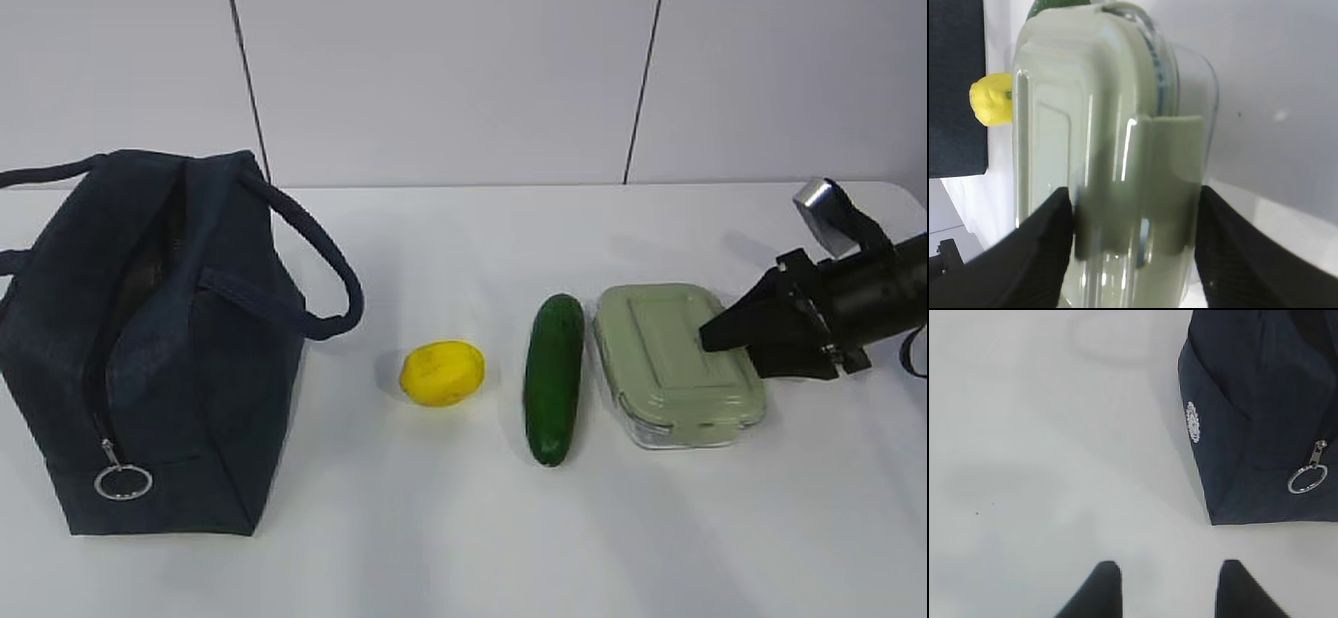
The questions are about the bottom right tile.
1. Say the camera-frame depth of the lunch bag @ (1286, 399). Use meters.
0.308m.
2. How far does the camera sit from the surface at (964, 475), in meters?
0.453m.
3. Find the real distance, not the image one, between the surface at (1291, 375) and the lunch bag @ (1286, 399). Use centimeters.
1.7cm.
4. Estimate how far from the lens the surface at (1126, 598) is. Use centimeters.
38.0cm.
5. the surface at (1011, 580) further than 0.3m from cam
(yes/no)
Yes.
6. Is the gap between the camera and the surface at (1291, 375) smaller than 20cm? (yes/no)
No.
